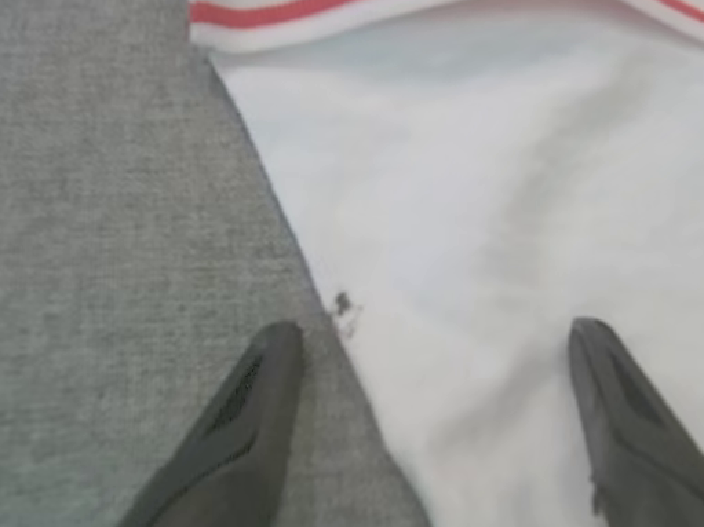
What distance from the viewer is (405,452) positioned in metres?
0.089

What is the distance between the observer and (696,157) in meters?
0.112

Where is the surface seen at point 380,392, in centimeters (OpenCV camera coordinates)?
(0.4, 1.8, 9.4)

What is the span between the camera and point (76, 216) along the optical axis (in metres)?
0.107

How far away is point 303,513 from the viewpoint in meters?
0.086

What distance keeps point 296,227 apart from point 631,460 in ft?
0.194

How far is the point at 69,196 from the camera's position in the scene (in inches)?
4.28

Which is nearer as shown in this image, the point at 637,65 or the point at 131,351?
the point at 131,351

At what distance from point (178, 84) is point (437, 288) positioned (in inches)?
2.31

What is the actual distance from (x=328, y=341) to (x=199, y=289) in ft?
0.067

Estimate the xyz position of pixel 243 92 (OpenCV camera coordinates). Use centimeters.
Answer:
(-1.8, -2.9, 11.7)

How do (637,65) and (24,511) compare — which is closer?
(24,511)

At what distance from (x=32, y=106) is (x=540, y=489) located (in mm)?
100

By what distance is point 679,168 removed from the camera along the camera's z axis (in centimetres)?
11.1

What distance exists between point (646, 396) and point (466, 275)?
0.031 meters

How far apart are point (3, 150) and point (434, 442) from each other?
8.2 cm

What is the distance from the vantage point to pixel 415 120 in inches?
4.57

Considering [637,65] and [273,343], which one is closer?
[273,343]

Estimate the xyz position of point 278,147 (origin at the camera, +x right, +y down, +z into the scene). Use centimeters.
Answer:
(-1.2, -1.9, 11.3)

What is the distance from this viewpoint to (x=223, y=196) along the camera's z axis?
0.360ft

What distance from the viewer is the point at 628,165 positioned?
112 millimetres
